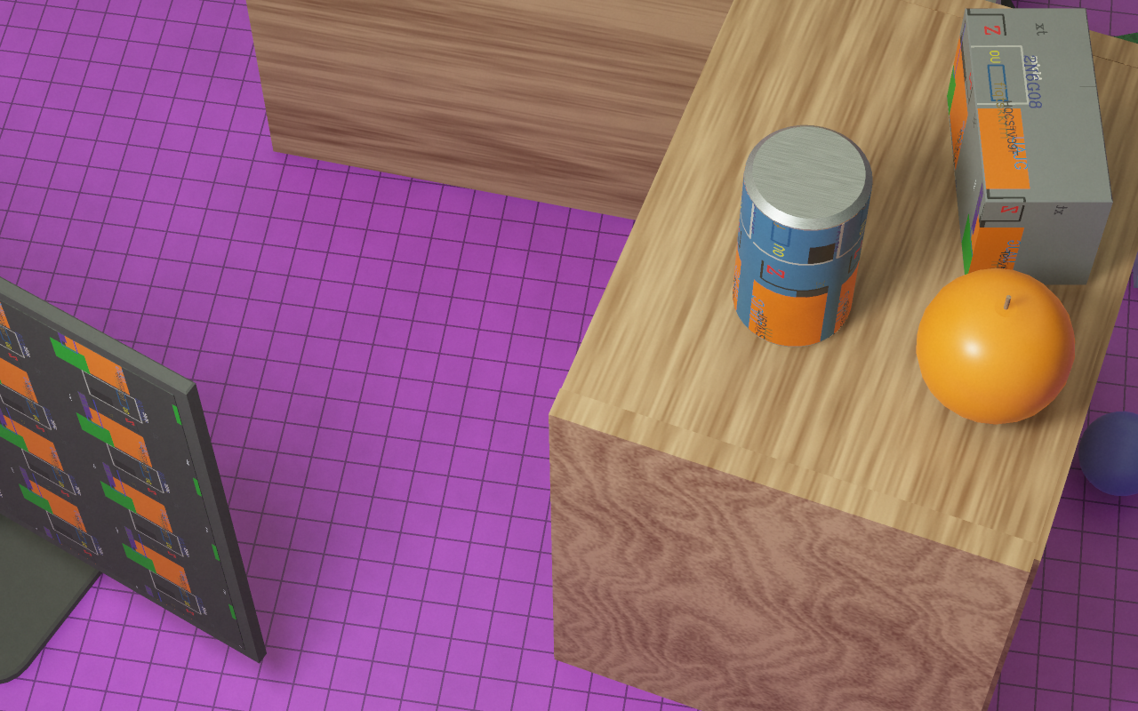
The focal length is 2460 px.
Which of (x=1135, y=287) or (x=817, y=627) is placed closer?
(x=817, y=627)

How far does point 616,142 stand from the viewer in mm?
1698

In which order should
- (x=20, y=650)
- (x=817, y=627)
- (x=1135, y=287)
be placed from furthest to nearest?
(x=1135, y=287) → (x=20, y=650) → (x=817, y=627)

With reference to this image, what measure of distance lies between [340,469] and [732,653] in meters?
0.329

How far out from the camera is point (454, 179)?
1783mm

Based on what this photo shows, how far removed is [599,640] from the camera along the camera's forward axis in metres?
1.545

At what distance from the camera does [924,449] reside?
1.313 m

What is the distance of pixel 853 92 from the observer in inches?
56.57

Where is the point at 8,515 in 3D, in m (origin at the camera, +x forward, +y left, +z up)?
(1.556, 0.355, -0.101)

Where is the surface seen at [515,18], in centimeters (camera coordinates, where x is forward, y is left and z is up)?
(160.8, 3.5, 22.1)

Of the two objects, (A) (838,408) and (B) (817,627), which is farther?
(B) (817,627)

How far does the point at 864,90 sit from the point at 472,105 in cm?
35.6

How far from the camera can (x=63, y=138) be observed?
1.817 m

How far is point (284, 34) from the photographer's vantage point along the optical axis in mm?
1681

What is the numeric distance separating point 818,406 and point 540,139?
455 mm

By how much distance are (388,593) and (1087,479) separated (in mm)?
473

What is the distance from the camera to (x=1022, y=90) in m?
1.335
